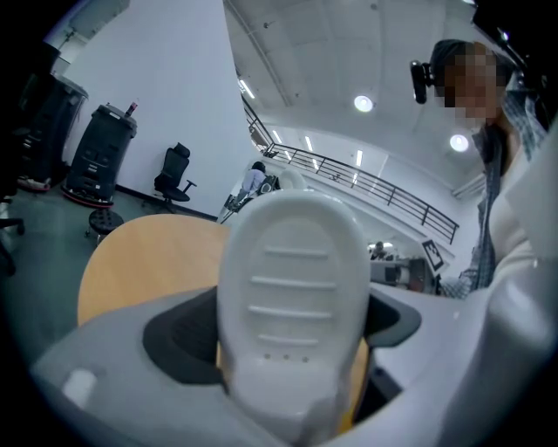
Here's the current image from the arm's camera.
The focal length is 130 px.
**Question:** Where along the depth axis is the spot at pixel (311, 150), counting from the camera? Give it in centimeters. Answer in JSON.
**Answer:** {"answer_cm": 415}

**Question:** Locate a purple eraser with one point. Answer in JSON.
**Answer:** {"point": null}

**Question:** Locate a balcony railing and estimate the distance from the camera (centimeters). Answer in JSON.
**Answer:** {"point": [391, 185], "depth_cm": 302}

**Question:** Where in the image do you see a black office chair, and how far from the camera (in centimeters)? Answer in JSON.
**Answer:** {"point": [174, 170], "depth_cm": 155}

